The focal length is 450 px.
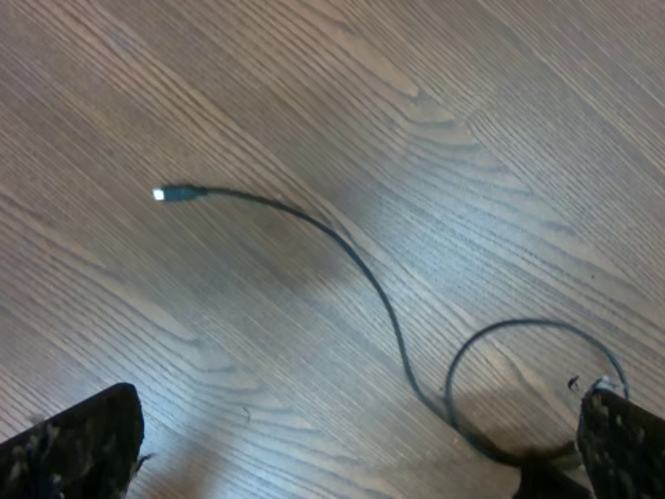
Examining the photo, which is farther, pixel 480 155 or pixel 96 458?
pixel 480 155

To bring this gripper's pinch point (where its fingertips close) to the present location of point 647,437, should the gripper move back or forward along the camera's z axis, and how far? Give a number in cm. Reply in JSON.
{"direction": "back", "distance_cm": 2.6}

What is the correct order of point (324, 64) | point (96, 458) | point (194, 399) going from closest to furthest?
1. point (96, 458)
2. point (324, 64)
3. point (194, 399)

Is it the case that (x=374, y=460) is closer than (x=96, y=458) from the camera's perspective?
No

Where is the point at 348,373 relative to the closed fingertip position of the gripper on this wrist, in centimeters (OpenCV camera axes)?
(0.9, 7.5, 30.2)

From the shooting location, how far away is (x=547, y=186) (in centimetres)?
38.2

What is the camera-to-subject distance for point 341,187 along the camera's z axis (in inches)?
15.05

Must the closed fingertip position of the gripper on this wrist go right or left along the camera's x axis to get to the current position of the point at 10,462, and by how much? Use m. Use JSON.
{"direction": "left", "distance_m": 0.050}

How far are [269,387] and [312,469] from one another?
8.6 cm

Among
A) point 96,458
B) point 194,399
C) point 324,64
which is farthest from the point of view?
point 194,399

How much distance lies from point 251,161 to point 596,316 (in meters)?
0.34

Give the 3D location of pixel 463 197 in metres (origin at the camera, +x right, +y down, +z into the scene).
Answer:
(0.114, -0.045, 0.383)

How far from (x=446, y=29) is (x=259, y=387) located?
34.5 centimetres

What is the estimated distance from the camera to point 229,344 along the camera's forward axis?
394mm

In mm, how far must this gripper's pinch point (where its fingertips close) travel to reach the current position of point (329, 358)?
307

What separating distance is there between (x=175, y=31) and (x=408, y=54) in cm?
19.0

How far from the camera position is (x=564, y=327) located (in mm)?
393

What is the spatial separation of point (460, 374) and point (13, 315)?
1.261ft

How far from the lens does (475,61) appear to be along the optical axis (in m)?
0.37

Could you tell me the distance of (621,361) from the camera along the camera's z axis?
0.40 metres

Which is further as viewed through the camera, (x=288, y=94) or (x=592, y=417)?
(x=288, y=94)

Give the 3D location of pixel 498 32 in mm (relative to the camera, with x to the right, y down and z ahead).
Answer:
(141, -184, 371)

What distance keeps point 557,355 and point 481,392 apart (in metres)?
0.08

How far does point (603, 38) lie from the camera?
1.218 ft

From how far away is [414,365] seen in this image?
0.40 meters

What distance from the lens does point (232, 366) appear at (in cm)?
39.6

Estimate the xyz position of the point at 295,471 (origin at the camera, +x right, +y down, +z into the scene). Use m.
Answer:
(-0.032, 0.199, 0.405)
